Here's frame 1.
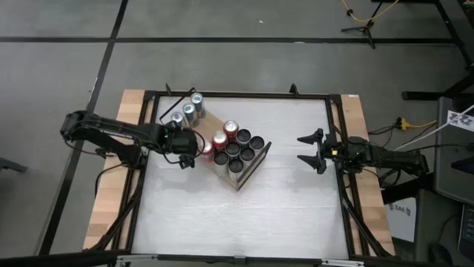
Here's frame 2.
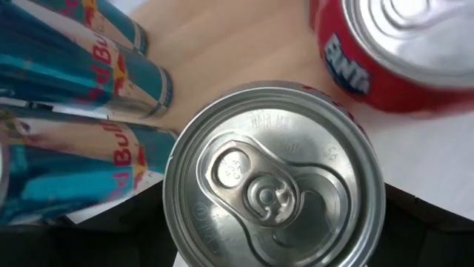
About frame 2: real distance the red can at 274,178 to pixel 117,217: 4 cm
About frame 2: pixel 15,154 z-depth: 9 cm
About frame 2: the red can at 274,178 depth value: 7 cm
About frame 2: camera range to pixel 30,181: 9 cm
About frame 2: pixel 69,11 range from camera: 15 cm
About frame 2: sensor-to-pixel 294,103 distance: 7 cm
